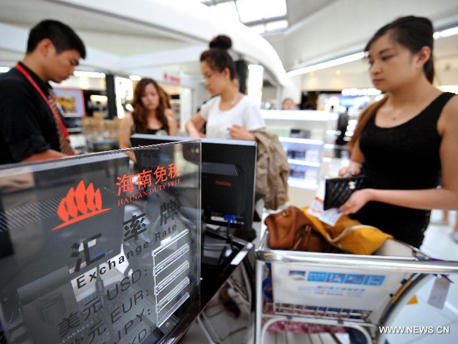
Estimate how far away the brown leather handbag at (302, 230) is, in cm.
90.5
